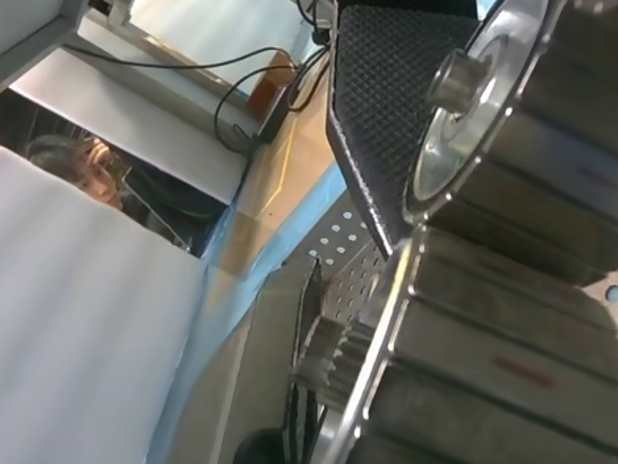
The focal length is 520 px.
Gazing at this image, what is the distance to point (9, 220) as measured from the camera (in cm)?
71.3

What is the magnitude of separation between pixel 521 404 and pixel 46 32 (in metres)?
1.00

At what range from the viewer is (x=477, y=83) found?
62 millimetres

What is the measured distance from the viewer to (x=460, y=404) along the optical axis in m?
0.06

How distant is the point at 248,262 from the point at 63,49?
602mm

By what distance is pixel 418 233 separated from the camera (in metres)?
0.07

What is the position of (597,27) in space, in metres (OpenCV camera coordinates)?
(0.028, -0.020, 0.049)

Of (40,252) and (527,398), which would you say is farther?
(40,252)

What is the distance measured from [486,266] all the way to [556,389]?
0.02 m

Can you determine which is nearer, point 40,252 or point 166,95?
point 40,252

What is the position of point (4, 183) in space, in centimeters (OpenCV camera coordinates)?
(-42.3, -6.7, 74.1)

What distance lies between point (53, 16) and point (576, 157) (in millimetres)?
1027

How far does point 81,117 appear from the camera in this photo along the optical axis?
3.033ft

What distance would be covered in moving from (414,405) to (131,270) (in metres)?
0.79

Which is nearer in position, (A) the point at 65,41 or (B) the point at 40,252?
(B) the point at 40,252

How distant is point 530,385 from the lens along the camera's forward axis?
5.8 cm

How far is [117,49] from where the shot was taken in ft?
3.39

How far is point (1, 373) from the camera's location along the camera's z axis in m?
0.60

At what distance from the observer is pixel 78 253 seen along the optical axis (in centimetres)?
75.2

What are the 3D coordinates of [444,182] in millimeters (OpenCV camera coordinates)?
(16, -6, 61)

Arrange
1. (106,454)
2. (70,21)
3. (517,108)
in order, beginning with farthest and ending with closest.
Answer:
(70,21) → (106,454) → (517,108)

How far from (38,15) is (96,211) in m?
0.33

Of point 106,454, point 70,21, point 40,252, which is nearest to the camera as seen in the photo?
point 106,454
